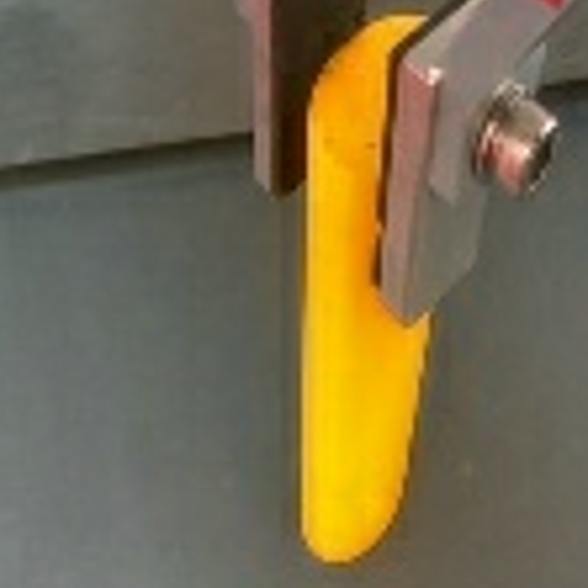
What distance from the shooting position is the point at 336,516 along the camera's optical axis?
194 mm

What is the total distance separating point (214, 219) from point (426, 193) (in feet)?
0.51

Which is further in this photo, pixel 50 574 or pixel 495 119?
pixel 50 574

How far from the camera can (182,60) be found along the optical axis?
271 mm

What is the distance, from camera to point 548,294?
0.825 ft

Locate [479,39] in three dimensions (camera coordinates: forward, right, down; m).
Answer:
(0.105, 0.023, -0.024)

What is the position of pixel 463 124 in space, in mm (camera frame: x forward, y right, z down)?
(108, 22, -16)

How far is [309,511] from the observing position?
200 mm

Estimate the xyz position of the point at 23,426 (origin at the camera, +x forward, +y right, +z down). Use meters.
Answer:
(0.225, -0.073, 0.027)

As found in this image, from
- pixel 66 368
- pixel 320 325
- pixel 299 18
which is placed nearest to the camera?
pixel 299 18

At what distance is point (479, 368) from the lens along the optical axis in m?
0.24

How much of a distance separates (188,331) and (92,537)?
5.5 centimetres

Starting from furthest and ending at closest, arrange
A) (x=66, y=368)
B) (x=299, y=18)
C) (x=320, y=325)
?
(x=66, y=368), (x=320, y=325), (x=299, y=18)

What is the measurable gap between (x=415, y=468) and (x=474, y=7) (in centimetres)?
13.2

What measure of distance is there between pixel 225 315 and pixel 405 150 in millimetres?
138

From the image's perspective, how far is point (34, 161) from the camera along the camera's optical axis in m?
0.27

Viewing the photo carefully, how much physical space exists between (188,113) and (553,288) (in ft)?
0.40

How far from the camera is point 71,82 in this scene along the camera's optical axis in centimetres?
26.6

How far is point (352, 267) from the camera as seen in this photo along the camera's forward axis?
0.478ft

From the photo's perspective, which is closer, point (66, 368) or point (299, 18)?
point (299, 18)

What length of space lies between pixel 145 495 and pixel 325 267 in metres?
0.09

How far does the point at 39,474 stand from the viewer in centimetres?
21.8

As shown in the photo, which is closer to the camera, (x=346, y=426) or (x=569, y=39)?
(x=346, y=426)
